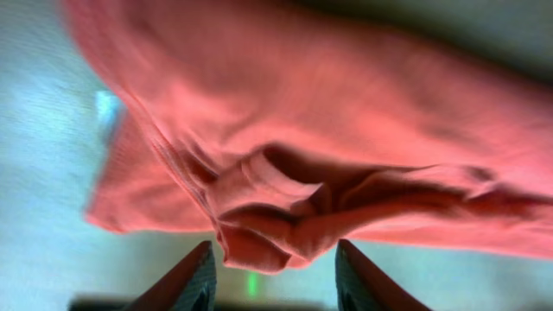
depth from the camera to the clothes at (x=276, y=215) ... 15 centimetres
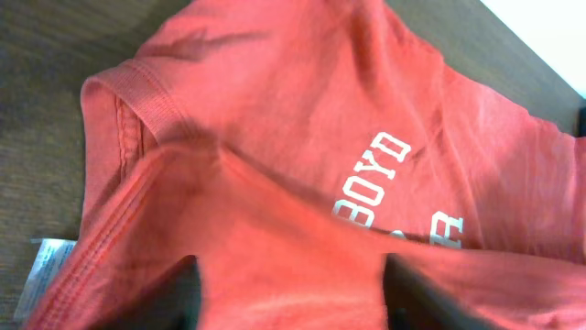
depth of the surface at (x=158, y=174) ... 16 centimetres
